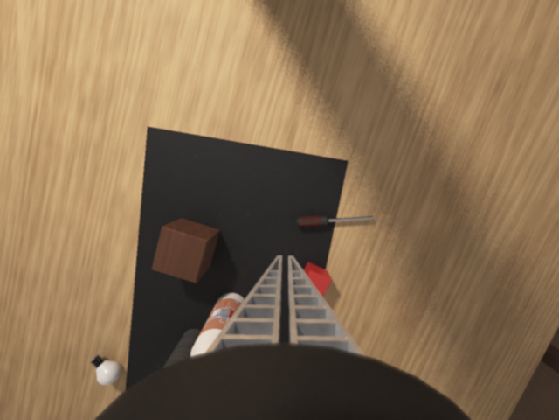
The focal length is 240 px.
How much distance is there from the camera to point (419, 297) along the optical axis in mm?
341

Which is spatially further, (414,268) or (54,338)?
(54,338)

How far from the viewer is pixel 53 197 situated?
13.07 inches

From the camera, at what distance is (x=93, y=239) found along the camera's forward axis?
1.114 ft

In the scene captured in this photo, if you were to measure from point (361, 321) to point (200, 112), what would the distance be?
0.365 m

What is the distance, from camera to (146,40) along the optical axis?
30.0 cm

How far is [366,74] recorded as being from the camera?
300 mm

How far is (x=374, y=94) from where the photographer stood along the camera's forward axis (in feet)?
0.995

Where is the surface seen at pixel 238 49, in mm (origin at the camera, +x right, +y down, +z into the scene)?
(-52, -200, 299)

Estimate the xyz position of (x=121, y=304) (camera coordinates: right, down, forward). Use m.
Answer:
(-0.232, 0.138, 0.353)

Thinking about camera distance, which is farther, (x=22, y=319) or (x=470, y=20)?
(x=22, y=319)

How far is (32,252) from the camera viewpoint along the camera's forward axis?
34.5 centimetres

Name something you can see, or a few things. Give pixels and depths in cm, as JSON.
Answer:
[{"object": "screwdriver", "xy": [325, 220], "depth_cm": 31.5}, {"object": "bulb", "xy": [106, 370], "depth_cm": 34.4}, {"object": "block", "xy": [185, 249], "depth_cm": 28.0}]

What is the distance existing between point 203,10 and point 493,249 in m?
0.490

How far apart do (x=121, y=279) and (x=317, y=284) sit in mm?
280

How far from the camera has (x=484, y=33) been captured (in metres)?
0.291

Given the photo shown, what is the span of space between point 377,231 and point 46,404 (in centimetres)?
57.9
